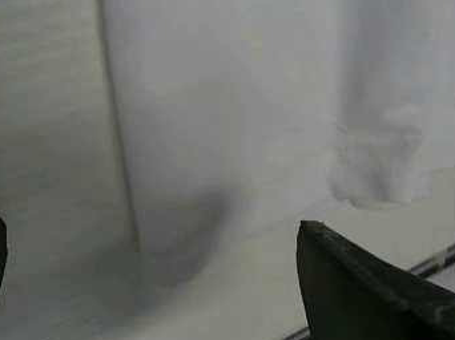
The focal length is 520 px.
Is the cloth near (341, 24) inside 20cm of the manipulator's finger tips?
yes
